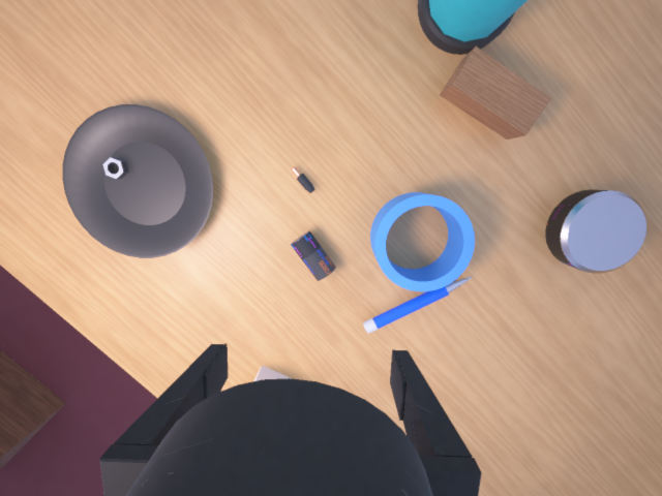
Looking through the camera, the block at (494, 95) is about 31.4 cm away.
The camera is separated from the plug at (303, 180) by 36.1 cm.
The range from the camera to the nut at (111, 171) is 36.3 cm.
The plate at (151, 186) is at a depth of 37.1 cm.
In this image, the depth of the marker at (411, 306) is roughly 38.4 cm.
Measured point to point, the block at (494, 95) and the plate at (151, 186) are 35.8 cm apart.
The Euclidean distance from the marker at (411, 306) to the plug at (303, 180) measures 18.3 cm.
